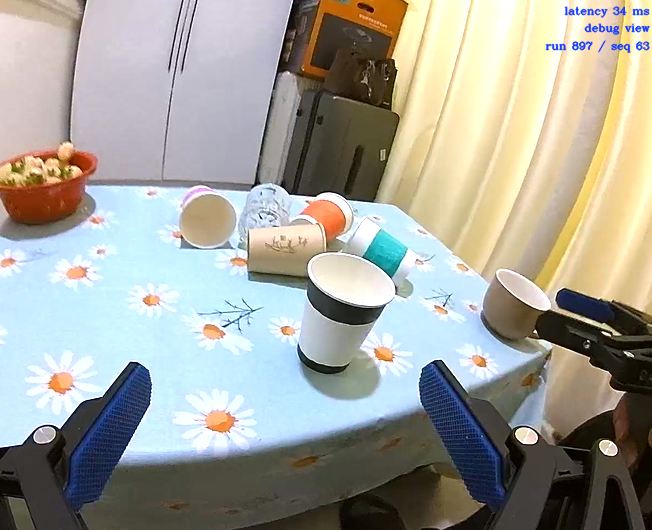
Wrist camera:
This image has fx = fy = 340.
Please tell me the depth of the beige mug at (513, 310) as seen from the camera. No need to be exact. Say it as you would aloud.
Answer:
four hundred two millimetres
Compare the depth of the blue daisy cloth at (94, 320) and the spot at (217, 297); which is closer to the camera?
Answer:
the blue daisy cloth at (94, 320)
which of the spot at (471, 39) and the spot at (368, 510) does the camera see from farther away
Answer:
the spot at (471, 39)
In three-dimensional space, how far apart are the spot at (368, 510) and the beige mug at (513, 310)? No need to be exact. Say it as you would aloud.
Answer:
four hundred forty-five millimetres
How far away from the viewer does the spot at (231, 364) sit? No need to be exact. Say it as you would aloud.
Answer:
two hundred seventy-five millimetres
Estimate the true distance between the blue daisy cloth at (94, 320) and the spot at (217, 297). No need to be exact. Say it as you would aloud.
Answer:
one hundred thirty-three millimetres
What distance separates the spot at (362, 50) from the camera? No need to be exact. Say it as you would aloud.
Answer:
one thousand three hundred thirty-five millimetres
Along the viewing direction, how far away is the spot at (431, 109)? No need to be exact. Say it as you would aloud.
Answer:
one thousand two hundred forty-seven millimetres
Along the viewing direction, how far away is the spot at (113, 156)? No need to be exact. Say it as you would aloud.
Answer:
one thousand three hundred fifty-eight millimetres
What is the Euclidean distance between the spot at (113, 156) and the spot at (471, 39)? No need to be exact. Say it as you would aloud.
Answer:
one thousand six hundred eighty-five millimetres
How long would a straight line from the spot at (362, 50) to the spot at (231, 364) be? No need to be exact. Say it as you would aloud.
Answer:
one thousand five hundred thirty-seven millimetres
